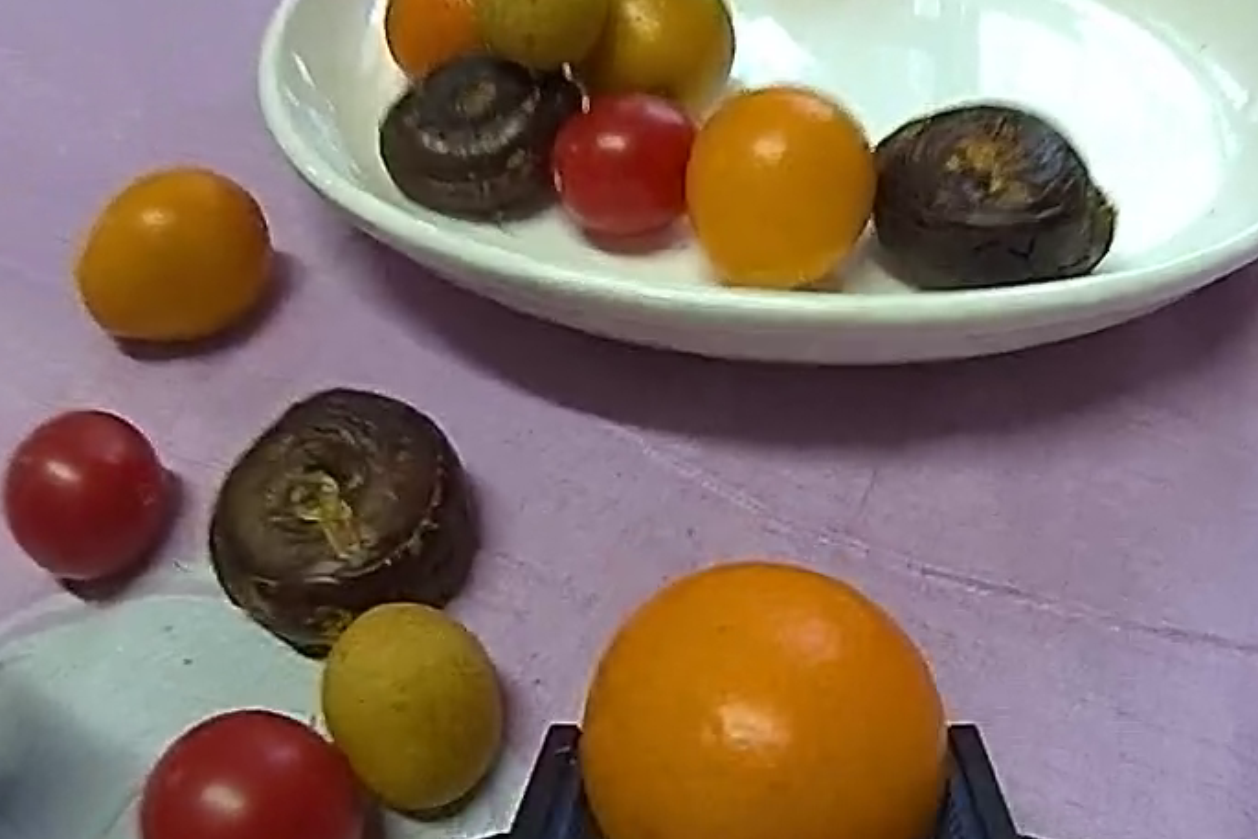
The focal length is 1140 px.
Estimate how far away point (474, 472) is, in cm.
19.3
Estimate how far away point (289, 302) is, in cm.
22.2
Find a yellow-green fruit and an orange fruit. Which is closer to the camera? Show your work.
Yellow-green fruit: pixel (408, 683), depth ≈ 14.2 cm
Orange fruit: pixel (764, 726), depth ≈ 10.1 cm
Compare the depths: 10.1 < 14.2
Answer: orange fruit
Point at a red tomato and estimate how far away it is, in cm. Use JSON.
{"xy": [256, 799], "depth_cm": 12.7}
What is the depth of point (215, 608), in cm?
17.4
